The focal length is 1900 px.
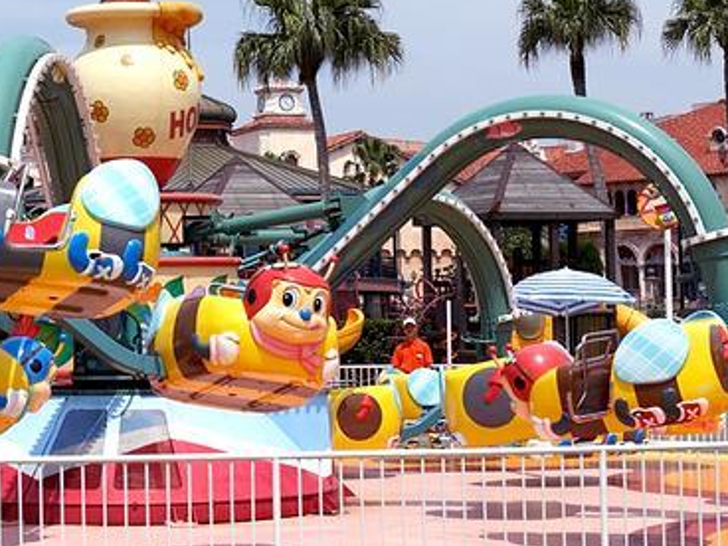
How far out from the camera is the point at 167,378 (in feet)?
49.2

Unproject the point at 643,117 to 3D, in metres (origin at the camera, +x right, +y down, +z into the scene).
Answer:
(2.76, -1.55, 19.33)

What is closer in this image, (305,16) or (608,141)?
(608,141)

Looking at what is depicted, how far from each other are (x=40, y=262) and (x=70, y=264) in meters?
0.19

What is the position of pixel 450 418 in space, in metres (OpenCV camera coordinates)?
(0.85, 1.47, 19.62)

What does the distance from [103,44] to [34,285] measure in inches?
343

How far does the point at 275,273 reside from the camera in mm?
14544

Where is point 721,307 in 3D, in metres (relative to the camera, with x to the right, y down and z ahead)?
(3.17, 0.30, 17.64)

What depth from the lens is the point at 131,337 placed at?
61.7 ft

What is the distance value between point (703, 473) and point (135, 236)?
4830 millimetres

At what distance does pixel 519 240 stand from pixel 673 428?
178 feet

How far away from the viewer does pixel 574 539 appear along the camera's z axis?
58.3 feet

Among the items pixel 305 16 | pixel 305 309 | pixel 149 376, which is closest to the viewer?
pixel 305 309

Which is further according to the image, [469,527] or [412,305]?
[412,305]

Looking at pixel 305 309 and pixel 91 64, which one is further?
pixel 91 64

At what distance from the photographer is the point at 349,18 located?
53.8m

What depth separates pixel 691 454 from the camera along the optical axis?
1263cm

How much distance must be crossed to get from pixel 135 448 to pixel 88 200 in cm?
632

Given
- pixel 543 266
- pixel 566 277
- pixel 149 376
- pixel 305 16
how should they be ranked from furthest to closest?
pixel 543 266 > pixel 305 16 > pixel 566 277 > pixel 149 376

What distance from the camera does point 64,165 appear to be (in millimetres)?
18788

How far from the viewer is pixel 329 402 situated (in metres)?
20.3

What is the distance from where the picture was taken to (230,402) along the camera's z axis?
14895mm

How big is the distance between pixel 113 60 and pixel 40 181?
157 centimetres
